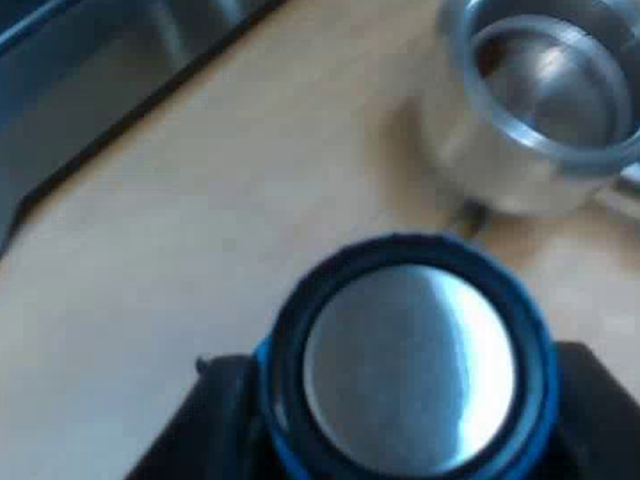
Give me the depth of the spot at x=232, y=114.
13.1 in
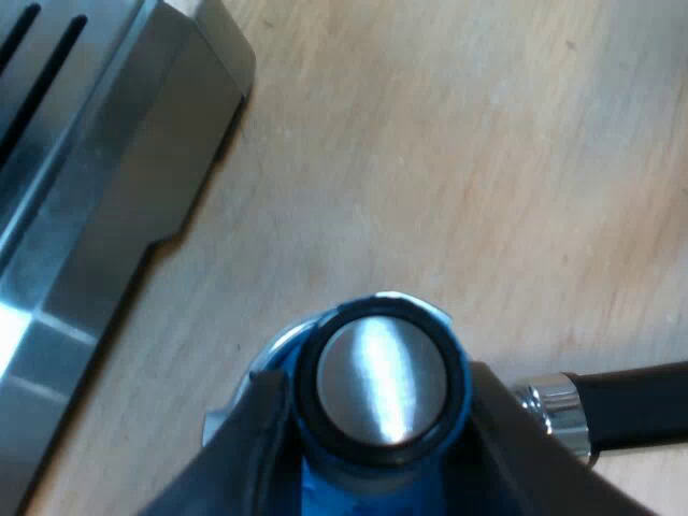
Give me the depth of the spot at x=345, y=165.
9.1 in
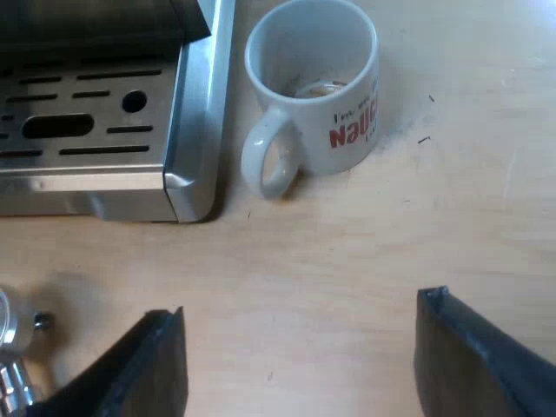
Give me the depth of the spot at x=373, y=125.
15.0 in
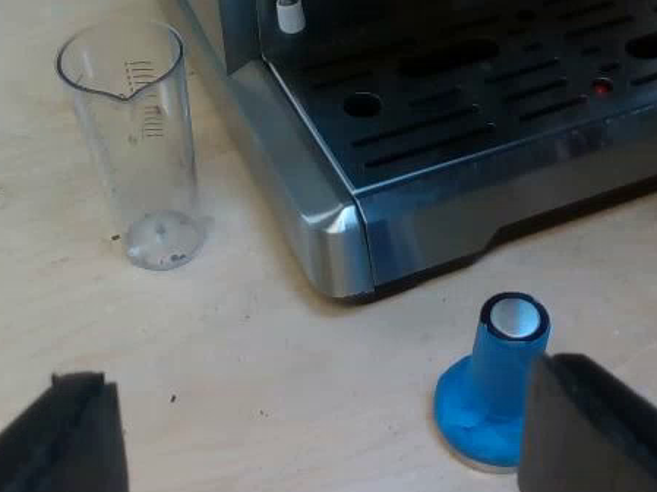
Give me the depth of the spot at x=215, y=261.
17.4 in
